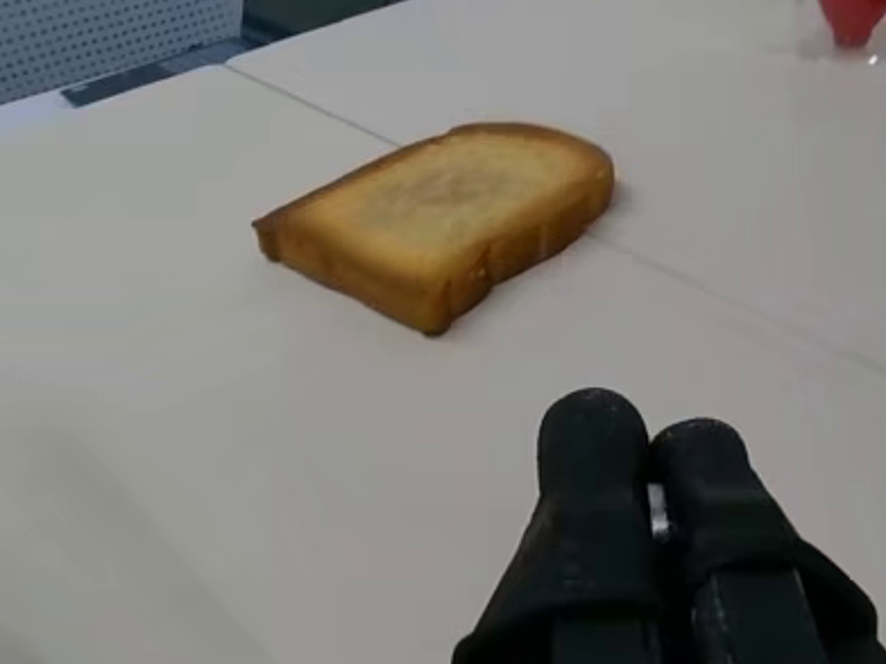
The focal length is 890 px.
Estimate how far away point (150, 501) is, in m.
0.278
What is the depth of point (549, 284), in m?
0.357
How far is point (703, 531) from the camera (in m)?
0.075
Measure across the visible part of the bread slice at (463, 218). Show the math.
Actual size ≈ 13.7 cm
Opposite edges: (329, 286), (600, 151)
Apparent size = √((600 - 329)² + (286 - 151)²) = 303 px
